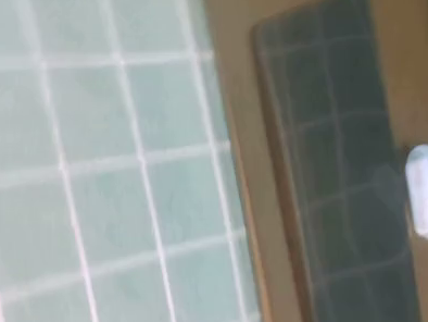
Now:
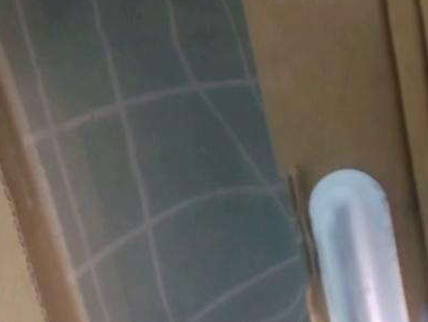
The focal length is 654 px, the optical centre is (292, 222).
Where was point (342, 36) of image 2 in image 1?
[427, 82]
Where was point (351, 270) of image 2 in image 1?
[422, 191]
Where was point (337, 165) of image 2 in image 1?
[421, 142]
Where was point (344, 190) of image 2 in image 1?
[422, 154]
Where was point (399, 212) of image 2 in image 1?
out of view
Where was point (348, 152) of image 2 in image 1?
[427, 136]
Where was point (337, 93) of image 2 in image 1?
[423, 108]
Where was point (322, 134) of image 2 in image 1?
[416, 127]
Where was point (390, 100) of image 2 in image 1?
out of view
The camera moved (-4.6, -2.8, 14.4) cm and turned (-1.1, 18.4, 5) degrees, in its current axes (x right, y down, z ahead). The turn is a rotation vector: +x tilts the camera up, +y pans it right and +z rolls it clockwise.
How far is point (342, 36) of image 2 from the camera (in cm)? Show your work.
Match in image 1: (427, 82)
Lens distortion: small
Corrected for the turn = (427, 82) rotated by (1.1, -18.4, -5) degrees = (202, 68)
Disparity in x = 202 - 342 = -140 px
Pixels from centre = 202 - 292 = -90 px
Depth = (focal length × move right - pixels from centre × move ahead) / disparity = (654 × (-4.6) - (-90) × 14.4) / (-140) = (-3008.4 - (-1296)) / (-140) = -1712.4 / (-140) = 12.2 cm
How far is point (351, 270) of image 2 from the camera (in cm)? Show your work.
Match in image 1: (422, 191)
Lens distortion: small
Corrected for the turn = (422, 191) rotated by (1.1, -18.4, -5) degrees = (206, 177)
Disparity in x = 206 - 351 = -145 px
Pixels from centre = 206 - 292 = -86 px
Depth = (focal length × move right - pixels from centre × move ahead) / disparity = (654 × (-4.6) - (-86) × 14.4) / (-145) = (-3008.4 - (-1238.4)) / (-145) = -1770 / (-145) = 12.2 cm
